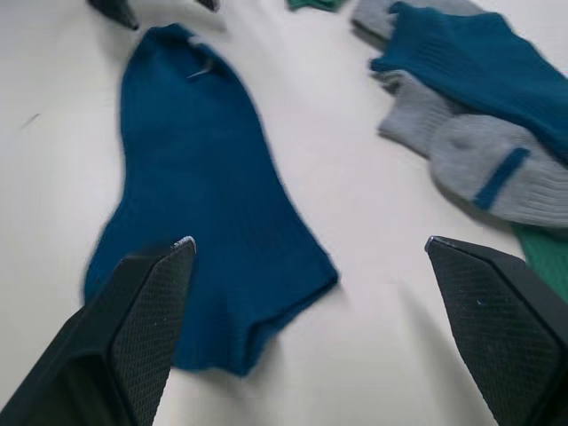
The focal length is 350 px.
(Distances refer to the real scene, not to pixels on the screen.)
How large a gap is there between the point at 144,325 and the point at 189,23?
0.849 ft

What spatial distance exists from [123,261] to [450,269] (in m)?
0.080

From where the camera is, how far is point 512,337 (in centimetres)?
6.6

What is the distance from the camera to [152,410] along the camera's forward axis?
7.1cm

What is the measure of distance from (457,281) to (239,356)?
0.260 ft

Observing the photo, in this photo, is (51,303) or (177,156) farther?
(177,156)

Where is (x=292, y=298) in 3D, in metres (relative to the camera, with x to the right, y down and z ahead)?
(0.003, 0.035, 0.141)

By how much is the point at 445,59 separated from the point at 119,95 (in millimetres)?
205

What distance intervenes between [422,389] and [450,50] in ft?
0.656

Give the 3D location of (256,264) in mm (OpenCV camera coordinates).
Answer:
(-12, 22, 148)

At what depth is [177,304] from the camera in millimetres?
88

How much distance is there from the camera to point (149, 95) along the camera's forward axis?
0.204 metres

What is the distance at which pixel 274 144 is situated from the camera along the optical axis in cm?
19.3

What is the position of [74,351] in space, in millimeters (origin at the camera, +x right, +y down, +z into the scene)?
(-34, 22, 55)

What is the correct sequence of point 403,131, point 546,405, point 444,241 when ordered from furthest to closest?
1. point 403,131
2. point 444,241
3. point 546,405

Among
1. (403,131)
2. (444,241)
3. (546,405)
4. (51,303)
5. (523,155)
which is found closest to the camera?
(546,405)

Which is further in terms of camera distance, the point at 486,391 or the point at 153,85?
the point at 153,85

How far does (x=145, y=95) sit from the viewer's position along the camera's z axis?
0.205 meters

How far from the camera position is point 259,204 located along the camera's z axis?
166 mm

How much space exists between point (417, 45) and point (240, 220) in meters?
0.170

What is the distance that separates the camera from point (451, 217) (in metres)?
0.168

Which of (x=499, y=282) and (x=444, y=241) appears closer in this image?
(x=499, y=282)

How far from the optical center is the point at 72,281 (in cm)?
14.2
